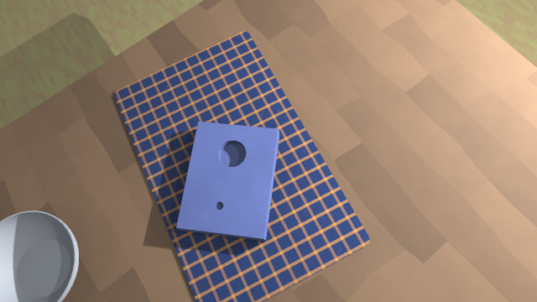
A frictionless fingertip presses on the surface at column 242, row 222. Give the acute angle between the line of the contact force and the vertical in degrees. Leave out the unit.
0

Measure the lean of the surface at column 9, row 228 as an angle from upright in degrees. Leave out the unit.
28

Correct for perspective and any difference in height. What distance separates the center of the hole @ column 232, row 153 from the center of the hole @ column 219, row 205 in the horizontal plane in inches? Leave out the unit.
3

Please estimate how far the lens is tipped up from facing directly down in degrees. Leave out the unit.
20

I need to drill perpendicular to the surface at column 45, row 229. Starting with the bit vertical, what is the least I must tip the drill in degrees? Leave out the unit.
44

